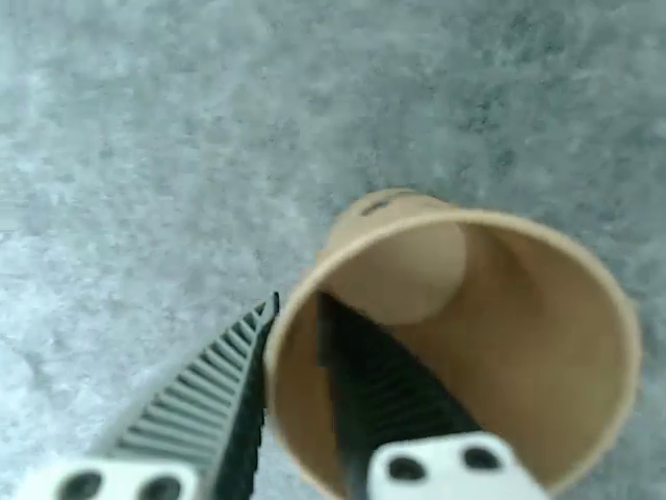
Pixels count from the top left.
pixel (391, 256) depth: 18.2cm
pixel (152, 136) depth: 18.2cm
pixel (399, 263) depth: 18.2cm
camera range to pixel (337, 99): 17.9cm
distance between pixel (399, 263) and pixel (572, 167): 7.5cm
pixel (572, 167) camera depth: 18.1cm
